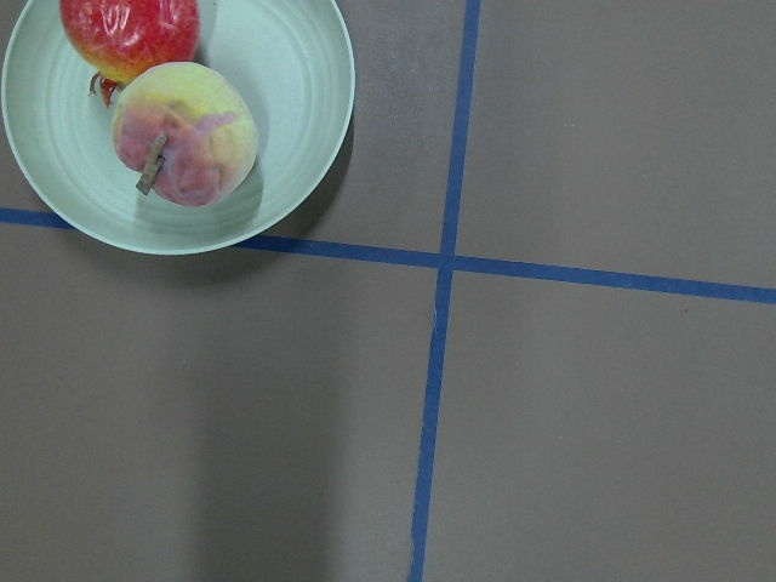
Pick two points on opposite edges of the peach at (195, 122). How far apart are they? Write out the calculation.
Physical span: about 6.3 cm
Edges: (158, 160), (232, 86)
Apparent span = sqrt((232 - 158)^2 + (160 - 86)^2) = 105 px
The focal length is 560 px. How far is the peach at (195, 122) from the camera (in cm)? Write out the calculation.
Distance = focal length * physical span / apparent span = 560 * 6.3 / 105 = 33.6 cm
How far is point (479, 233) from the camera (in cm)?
39.4
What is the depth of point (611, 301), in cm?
39.2
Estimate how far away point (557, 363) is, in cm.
38.8
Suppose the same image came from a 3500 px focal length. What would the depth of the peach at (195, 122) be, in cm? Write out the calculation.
Distance = focal length * physical span / apparent span = 3500 * 6.3 / 105 = 210.0 cm
